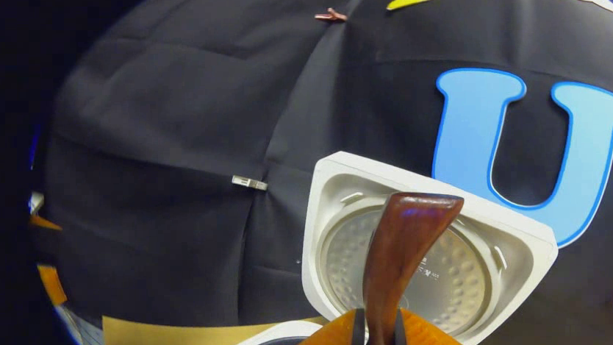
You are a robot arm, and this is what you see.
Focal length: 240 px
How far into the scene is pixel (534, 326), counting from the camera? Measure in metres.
~0.162 m

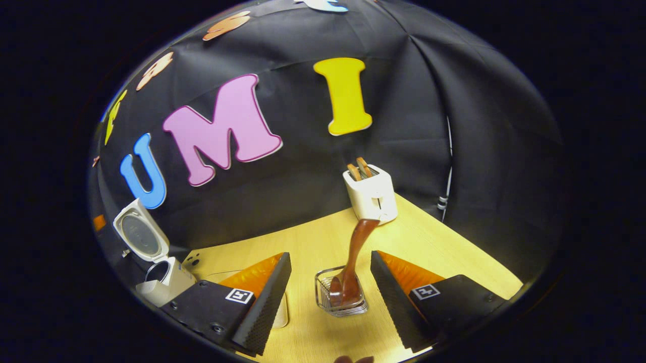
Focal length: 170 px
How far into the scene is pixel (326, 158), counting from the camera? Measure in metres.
~0.540 m

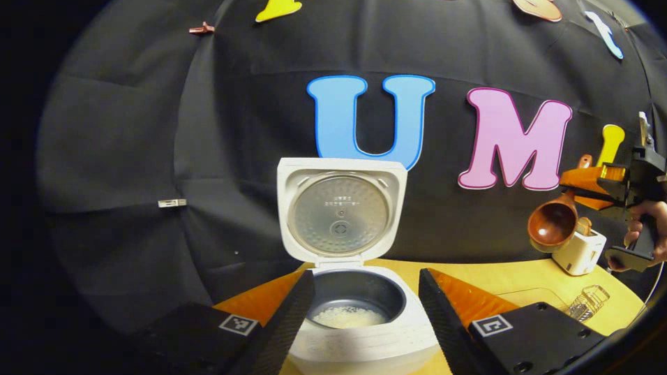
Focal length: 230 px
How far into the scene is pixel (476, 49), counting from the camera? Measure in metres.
~0.382 m

